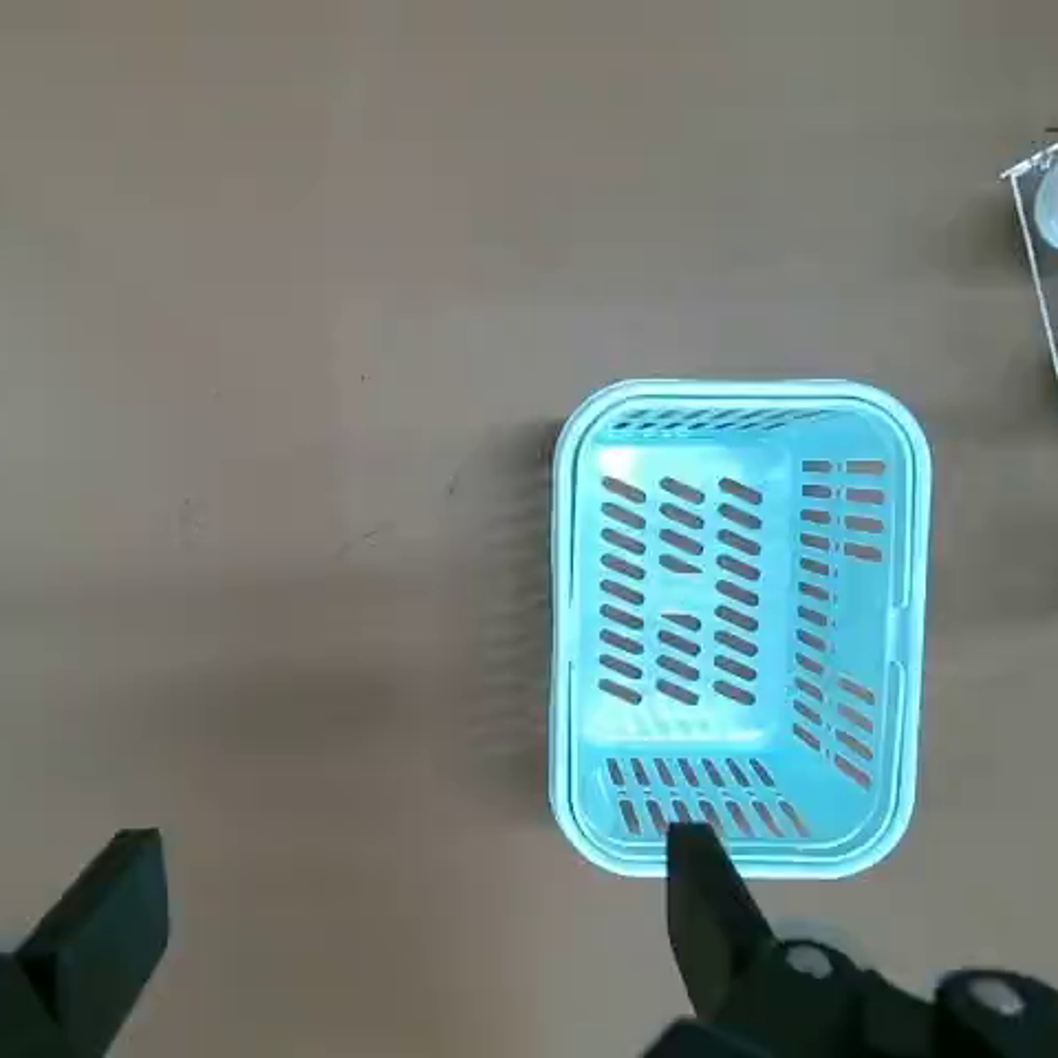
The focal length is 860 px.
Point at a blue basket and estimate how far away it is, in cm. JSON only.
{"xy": [739, 530], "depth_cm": 60.6}
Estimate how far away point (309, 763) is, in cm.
62.9
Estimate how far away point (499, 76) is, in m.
0.590
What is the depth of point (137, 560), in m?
0.621
